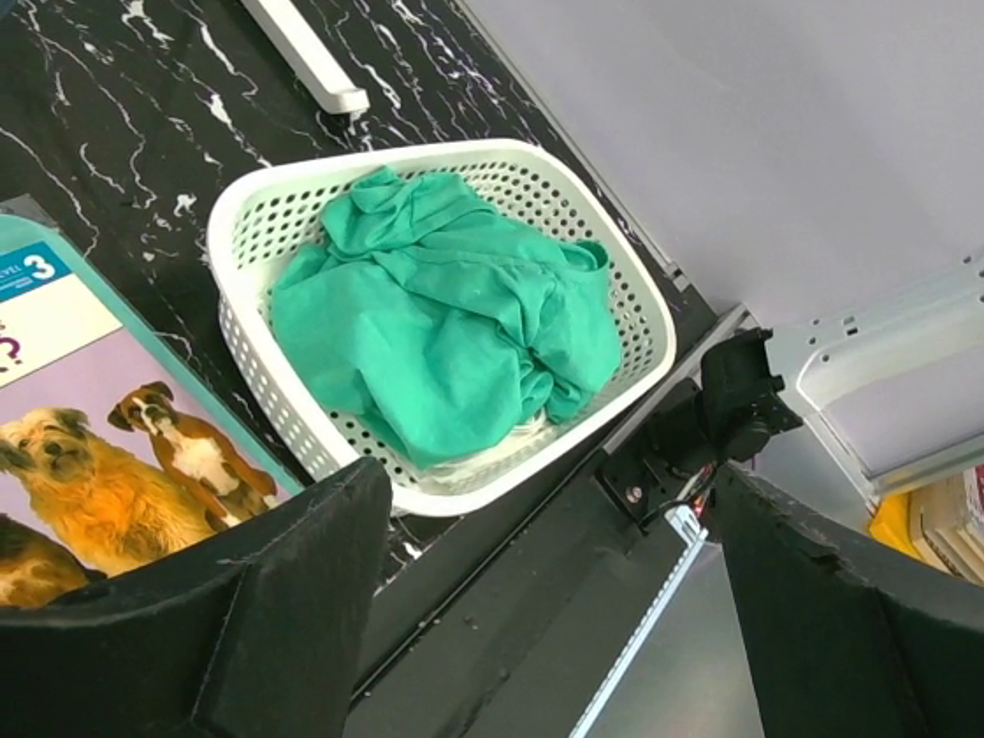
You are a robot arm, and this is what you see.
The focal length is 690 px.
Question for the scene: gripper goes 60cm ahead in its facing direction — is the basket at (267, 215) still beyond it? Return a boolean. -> false
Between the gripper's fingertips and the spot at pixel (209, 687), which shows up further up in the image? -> the gripper's fingertips
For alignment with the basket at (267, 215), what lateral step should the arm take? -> left 18.5cm
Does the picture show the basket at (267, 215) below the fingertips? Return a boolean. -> false
